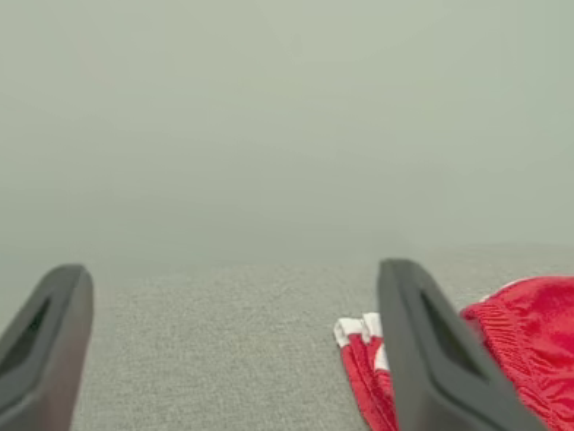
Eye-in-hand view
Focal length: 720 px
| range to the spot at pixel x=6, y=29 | 66 cm. |
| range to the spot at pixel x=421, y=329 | 9 cm. |
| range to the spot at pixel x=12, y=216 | 73 cm. |
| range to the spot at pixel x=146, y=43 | 70 cm. |
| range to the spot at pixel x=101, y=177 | 74 cm. |
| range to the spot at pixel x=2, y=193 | 72 cm. |
